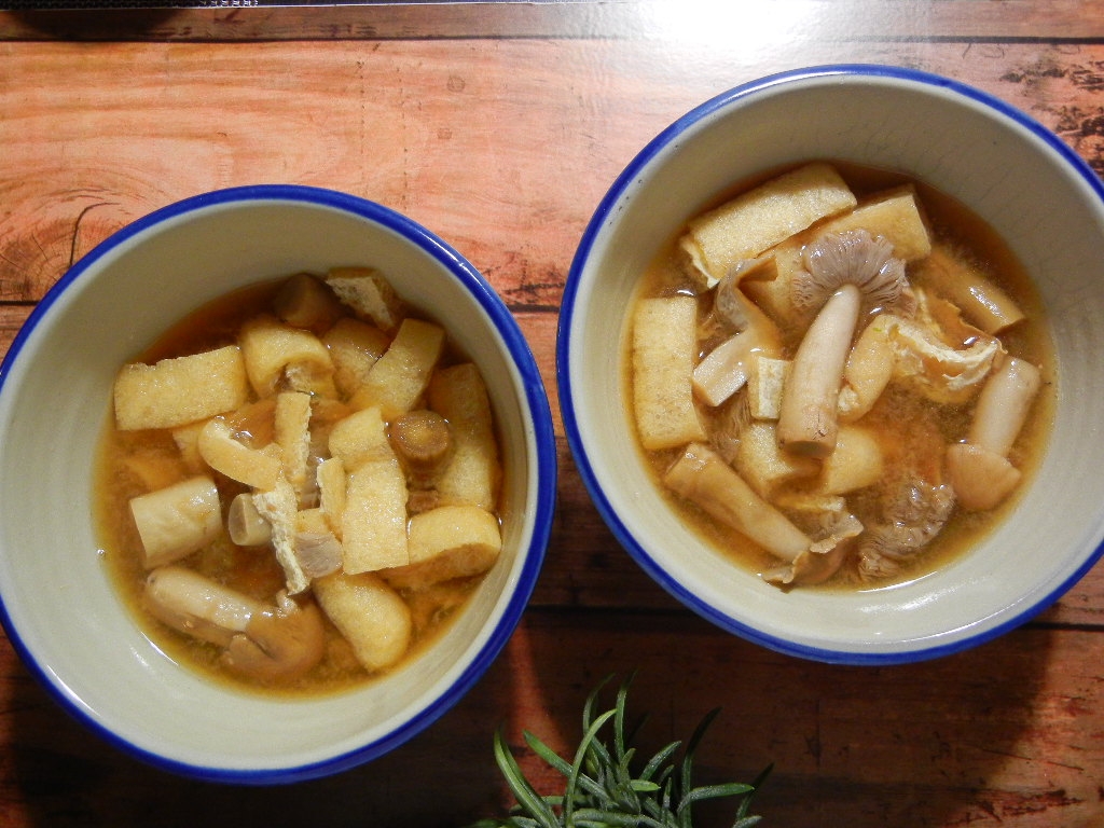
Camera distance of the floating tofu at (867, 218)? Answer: 28.2 cm
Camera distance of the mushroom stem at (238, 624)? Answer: 28.3 cm
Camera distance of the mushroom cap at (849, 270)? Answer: 27.8 cm
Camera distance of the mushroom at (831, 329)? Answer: 27.9 cm
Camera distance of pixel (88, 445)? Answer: 28.4 cm
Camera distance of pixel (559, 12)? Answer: 31.1 cm
